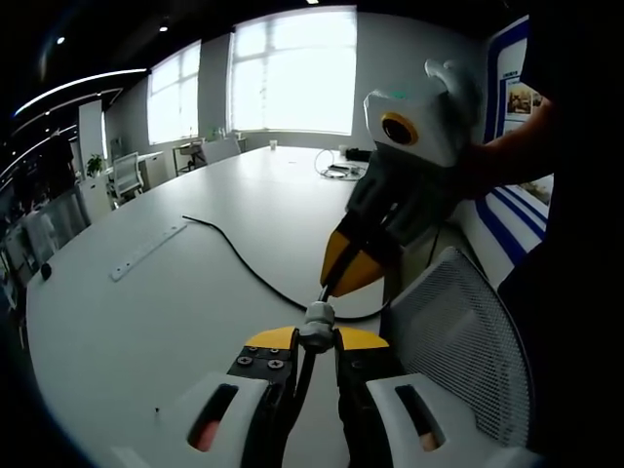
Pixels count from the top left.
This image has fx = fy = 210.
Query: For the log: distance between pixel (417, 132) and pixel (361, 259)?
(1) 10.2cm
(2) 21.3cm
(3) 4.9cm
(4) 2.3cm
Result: 1
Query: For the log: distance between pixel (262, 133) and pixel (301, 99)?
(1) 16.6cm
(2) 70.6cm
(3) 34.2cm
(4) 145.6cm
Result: 2
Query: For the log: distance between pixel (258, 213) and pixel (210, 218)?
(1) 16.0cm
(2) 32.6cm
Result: 1
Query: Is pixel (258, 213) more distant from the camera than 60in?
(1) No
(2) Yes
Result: 1
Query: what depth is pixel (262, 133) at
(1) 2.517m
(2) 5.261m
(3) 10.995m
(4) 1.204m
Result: 1
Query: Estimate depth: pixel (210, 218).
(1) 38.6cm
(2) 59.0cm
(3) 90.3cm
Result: 2
